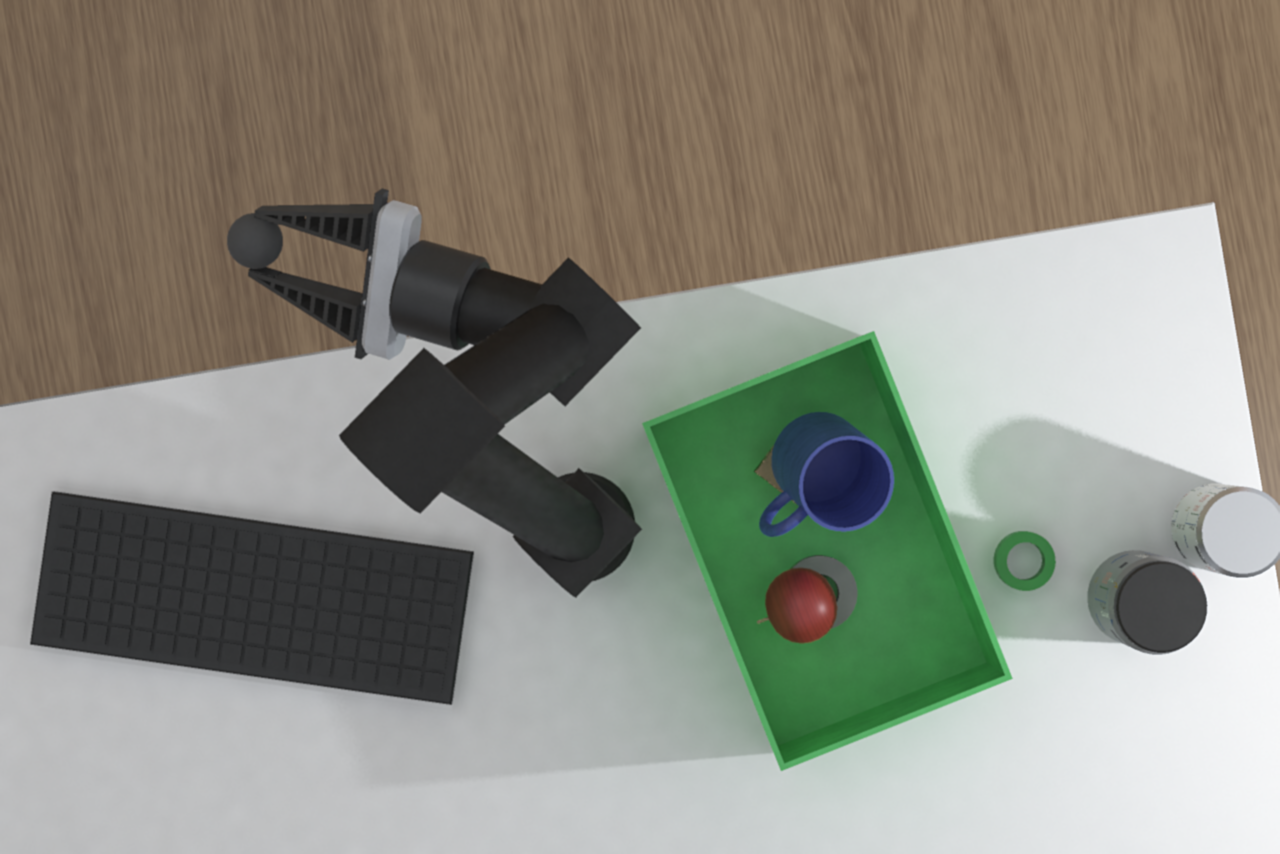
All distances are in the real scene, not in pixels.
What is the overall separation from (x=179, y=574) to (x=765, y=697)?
50.3cm

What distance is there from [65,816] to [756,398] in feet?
2.238

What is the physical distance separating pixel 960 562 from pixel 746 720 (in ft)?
0.815

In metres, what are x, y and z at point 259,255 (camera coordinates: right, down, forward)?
(-0.269, -0.121, 1.911)

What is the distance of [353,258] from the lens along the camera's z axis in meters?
3.172

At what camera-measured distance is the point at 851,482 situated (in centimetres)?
224.8

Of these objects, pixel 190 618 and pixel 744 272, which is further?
pixel 744 272

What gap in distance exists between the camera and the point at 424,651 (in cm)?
226.7

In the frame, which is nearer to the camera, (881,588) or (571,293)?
(571,293)

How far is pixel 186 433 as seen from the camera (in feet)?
7.491

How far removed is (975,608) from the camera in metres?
2.189

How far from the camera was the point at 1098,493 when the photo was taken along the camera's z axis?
2.283 m

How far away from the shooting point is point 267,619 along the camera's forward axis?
2267mm

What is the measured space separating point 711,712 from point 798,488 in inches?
9.49

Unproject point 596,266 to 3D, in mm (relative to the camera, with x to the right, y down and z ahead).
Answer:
(-51, -188, 3172)

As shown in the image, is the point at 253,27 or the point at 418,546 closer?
the point at 418,546

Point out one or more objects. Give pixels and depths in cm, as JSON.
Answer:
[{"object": "keyboard", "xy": [252, 597], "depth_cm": 227.0}, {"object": "ball", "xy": [254, 242], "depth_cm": 190.6}]

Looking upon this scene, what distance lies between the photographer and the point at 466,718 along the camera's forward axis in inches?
89.92
